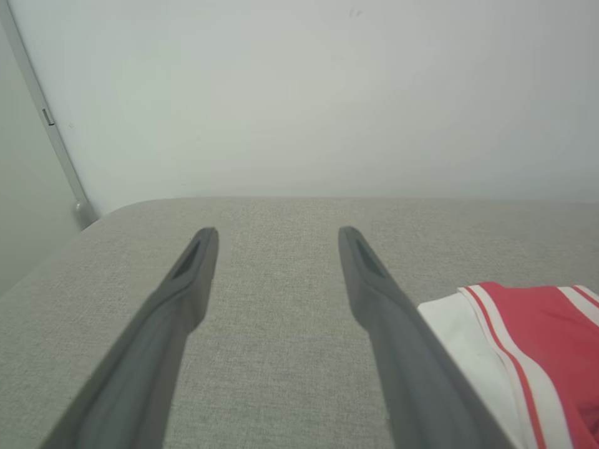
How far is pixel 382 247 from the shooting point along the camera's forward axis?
331mm

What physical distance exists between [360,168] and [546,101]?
34.3 centimetres

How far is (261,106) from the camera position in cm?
58.7

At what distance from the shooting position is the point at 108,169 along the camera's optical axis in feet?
2.301

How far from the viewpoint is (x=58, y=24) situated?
53.5 centimetres

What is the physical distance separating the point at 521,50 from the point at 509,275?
43.4cm

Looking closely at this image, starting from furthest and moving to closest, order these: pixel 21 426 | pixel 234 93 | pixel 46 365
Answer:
1. pixel 234 93
2. pixel 46 365
3. pixel 21 426

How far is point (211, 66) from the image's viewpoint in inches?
21.93

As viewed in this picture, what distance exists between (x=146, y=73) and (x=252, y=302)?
0.538 meters

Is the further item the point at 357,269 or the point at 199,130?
the point at 199,130

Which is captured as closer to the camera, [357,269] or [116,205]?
[357,269]

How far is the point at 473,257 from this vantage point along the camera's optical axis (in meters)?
0.310

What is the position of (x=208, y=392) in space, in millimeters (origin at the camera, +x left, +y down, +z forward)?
(61, 114, 207)

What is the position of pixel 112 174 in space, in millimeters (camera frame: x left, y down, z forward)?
(448, -120, 709)

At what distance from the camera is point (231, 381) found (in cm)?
21.3

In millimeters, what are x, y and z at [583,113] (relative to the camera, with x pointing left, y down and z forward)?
(-507, -198, 534)

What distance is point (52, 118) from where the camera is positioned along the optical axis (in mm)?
638

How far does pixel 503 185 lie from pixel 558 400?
566mm

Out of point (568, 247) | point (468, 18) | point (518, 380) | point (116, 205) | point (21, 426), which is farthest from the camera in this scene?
point (116, 205)

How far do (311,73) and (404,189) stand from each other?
0.976ft

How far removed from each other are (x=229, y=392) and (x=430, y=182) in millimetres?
566

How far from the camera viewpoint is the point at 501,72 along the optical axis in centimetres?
51.5

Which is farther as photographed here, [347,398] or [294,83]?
[294,83]
